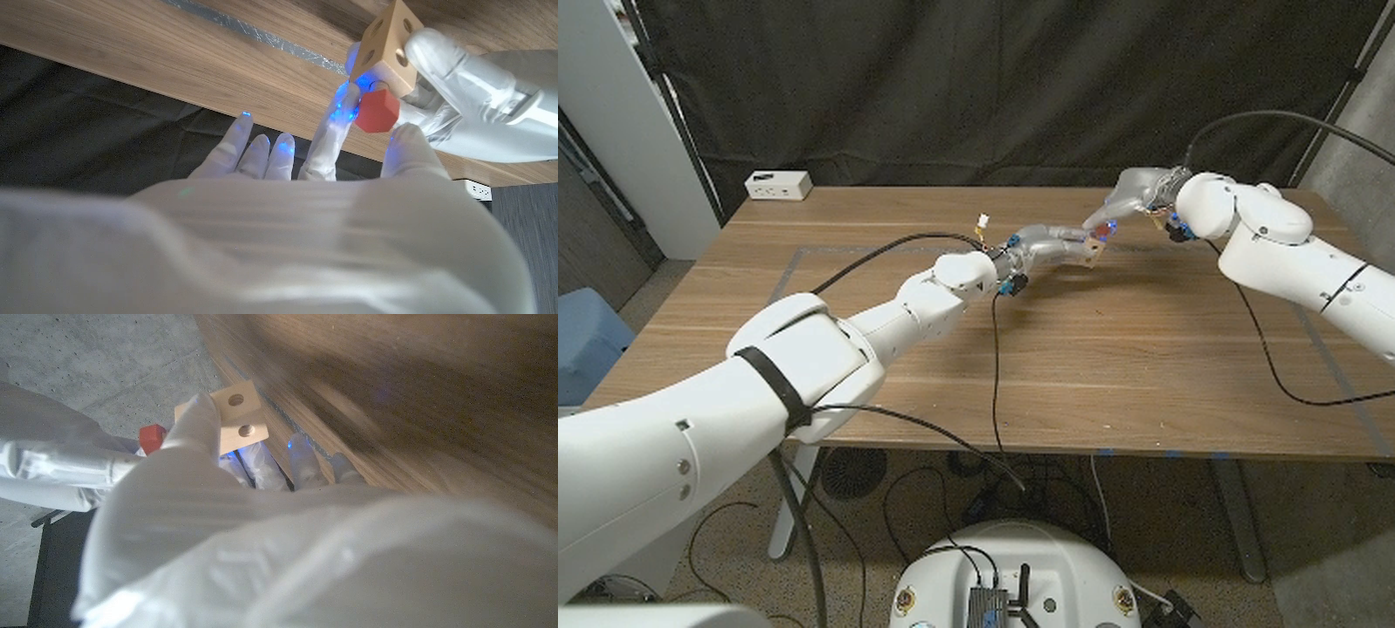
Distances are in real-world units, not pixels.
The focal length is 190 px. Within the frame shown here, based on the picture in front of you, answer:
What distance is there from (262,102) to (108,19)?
258 millimetres

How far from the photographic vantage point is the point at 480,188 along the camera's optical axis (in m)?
0.652

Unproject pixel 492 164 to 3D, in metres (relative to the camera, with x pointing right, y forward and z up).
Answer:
(0.562, 0.519, -0.002)

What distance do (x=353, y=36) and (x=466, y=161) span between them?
1.742 feet

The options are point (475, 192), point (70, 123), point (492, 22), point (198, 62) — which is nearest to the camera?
point (492, 22)

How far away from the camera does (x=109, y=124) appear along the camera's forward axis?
0.413 meters

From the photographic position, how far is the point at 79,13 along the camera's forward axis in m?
0.276

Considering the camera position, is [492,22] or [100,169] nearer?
[492,22]

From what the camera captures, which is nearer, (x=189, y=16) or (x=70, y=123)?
(x=189, y=16)

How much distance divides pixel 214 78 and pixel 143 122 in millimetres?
205

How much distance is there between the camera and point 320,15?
0.227 meters

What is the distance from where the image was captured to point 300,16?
23.2 cm

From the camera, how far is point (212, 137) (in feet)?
1.567

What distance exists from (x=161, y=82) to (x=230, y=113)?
152mm

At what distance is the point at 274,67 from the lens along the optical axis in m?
0.315

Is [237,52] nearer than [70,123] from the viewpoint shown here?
Yes

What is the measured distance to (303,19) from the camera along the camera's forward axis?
23.4 cm

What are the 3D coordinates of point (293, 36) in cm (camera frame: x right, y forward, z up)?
(1.5, 25.7, 15.6)

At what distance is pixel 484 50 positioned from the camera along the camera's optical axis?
0.236m

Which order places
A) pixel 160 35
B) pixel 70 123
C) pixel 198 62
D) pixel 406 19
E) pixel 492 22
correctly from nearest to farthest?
pixel 406 19, pixel 492 22, pixel 160 35, pixel 198 62, pixel 70 123

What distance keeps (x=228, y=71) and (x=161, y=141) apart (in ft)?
0.756

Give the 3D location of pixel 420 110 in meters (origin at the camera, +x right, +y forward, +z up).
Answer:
(0.123, 0.173, 0.043)

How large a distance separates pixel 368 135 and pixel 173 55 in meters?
0.437
